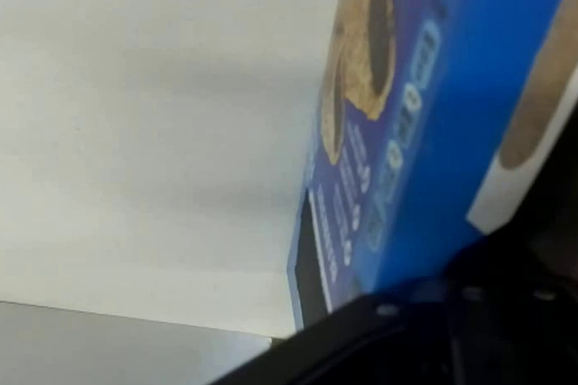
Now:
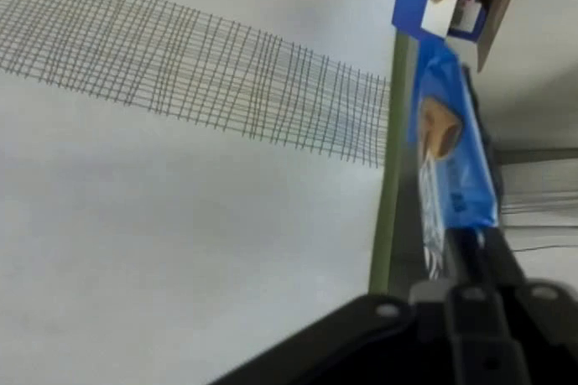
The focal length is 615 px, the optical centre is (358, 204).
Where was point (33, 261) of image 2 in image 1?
out of view
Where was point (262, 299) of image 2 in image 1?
out of view
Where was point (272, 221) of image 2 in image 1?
out of view
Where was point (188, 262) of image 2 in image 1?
out of view
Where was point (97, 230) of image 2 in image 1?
out of view
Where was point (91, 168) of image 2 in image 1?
out of view
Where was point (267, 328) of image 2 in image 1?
out of view
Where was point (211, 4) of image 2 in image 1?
out of view
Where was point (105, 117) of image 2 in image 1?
out of view
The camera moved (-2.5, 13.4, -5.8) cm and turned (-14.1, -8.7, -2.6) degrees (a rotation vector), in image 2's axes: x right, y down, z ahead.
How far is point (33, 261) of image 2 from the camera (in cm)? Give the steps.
In image 1: out of view, so can't triangulate
Depth by eye ≈ 24.9 cm
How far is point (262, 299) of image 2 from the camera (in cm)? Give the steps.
In image 1: out of view, so can't triangulate
Depth by eye ≈ 26.2 cm
